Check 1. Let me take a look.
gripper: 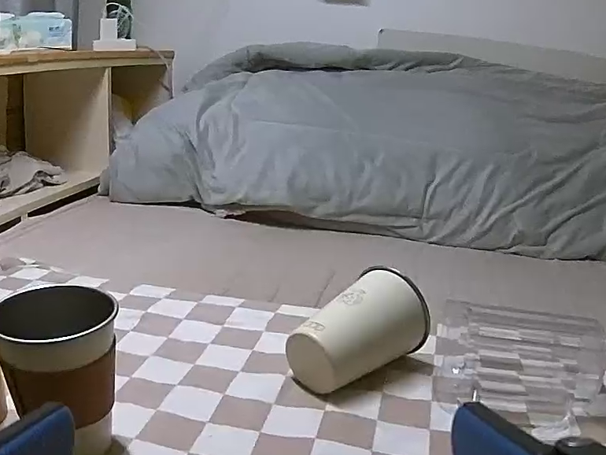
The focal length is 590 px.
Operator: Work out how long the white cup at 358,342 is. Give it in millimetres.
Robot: Around 124 mm long.
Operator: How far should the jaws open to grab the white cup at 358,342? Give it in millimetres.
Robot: Around 68 mm, I'd say.
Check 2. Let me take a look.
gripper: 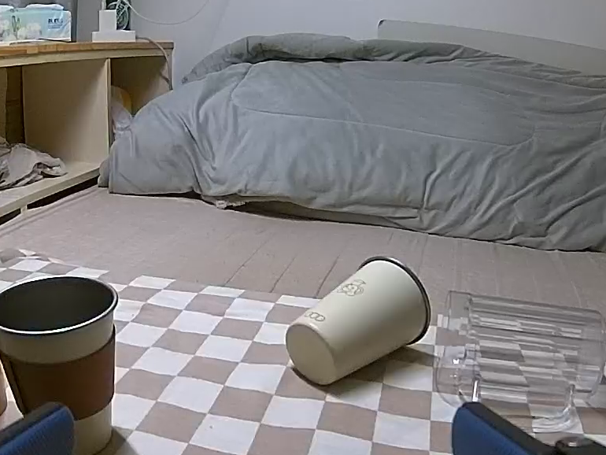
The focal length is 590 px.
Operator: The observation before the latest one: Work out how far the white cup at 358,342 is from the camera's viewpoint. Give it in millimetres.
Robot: That's 444 mm.
